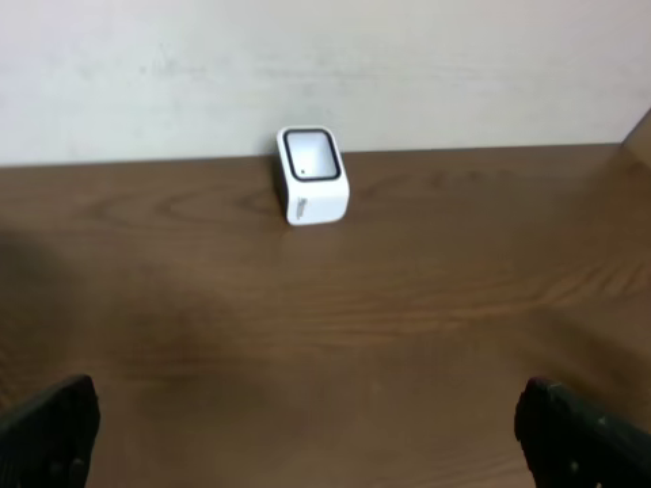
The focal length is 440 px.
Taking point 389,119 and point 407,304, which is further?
point 389,119

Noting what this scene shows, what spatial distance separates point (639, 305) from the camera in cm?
66.8

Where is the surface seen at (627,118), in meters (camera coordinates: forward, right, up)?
(0.940, 0.627, 0.261)

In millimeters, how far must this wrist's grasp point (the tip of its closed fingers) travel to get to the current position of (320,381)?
396

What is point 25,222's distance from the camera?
51.4 centimetres

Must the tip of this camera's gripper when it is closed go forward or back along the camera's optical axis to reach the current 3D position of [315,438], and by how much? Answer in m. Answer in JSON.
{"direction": "forward", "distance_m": 0.339}

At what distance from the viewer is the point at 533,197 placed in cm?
79.0

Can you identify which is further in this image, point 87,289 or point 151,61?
point 151,61

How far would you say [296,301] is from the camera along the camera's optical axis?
533mm

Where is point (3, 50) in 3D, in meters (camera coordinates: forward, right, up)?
(0.464, -0.355, 0.213)

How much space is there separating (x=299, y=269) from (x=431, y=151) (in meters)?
0.391

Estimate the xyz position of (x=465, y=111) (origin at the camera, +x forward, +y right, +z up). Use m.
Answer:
(0.768, 0.240, 0.227)

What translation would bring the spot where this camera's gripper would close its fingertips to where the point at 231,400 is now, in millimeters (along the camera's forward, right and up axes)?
(342, -89, -124)

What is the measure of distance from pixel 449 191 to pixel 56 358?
0.606 m

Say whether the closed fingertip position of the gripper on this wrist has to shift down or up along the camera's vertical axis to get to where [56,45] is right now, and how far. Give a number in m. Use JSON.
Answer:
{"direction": "up", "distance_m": 0.257}

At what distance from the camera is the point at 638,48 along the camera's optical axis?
0.790 m

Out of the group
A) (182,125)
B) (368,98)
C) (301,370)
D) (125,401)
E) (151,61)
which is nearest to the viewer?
(125,401)

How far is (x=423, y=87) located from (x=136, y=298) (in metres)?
0.524

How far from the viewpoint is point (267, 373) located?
0.465 m

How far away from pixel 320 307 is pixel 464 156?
1.500 feet

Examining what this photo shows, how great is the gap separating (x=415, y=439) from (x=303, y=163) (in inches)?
14.15

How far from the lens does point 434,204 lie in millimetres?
716

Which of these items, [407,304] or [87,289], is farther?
[407,304]

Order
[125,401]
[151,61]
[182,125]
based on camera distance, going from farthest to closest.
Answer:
[182,125] > [151,61] > [125,401]

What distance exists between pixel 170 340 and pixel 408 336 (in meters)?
0.277

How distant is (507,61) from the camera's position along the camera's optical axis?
2.343ft

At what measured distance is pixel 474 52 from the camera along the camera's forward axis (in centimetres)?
67.7
